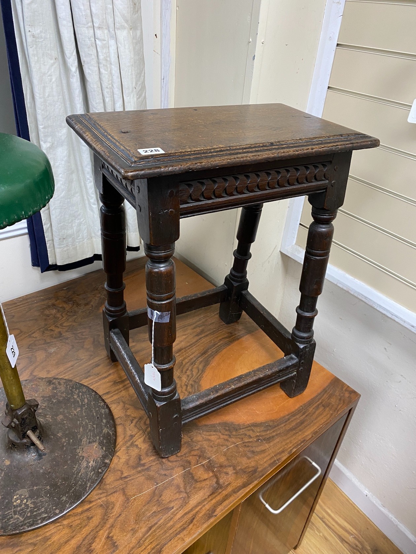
- nearer the camera, the spot at pixel (320, 81) or the stool foot at (166, 425): The stool foot at (166, 425)
- camera depth of the spot at pixel (79, 203): 51 inches
- farther target (the turned stool leg at (164, 350), the spot at pixel (388, 134)): The spot at pixel (388, 134)
- measured distance the stool foot at (166, 425) to the spot at pixel (320, 81): 30 inches
- straight-line distance the spot at pixel (388, 134) to the turned stool leg at (164, 350): 24 inches
- the spot at pixel (92, 70) camera range: 46 inches
- direct distance the spot at pixel (92, 70)–the spot at pixel (79, 203): 11 inches
